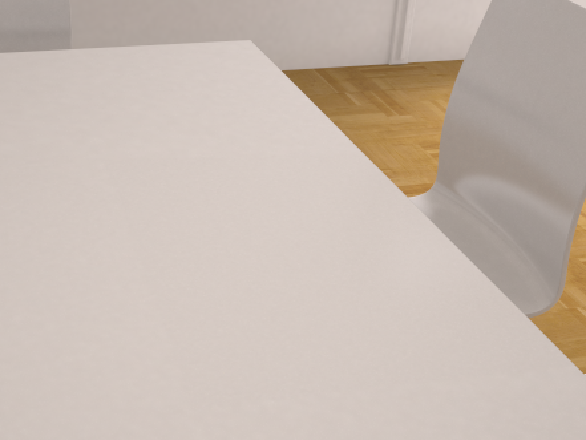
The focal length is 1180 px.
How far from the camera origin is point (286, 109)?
7.12 ft

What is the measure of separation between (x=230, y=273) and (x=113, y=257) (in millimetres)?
166

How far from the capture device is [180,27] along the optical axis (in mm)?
4214

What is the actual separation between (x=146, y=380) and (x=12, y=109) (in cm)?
85

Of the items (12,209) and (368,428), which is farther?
(12,209)

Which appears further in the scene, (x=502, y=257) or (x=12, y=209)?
(x=502, y=257)

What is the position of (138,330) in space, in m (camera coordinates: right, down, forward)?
(-0.19, 0.14, 1.47)

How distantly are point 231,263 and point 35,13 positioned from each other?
43.9 inches

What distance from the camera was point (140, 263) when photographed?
1623 millimetres

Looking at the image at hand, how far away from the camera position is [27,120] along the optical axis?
2.03 m

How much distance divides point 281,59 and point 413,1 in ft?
1.81

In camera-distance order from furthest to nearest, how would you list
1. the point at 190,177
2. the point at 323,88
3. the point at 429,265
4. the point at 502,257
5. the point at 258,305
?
the point at 323,88
the point at 502,257
the point at 190,177
the point at 429,265
the point at 258,305

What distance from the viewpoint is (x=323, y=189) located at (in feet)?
6.18

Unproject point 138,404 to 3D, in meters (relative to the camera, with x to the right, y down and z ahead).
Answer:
(-0.18, 0.21, 1.34)

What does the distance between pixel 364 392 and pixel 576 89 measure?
3.10 ft

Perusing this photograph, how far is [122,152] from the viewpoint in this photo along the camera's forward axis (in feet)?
6.39

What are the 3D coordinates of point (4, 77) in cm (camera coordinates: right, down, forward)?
(-54, -27, 220)

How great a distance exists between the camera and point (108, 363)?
4.61ft

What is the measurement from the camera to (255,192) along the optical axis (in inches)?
73.0

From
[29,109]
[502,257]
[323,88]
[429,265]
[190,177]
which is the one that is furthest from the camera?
[323,88]

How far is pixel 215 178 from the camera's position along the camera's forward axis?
1.88m

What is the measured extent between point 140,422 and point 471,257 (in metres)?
1.11

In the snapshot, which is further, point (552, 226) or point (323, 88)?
point (323, 88)
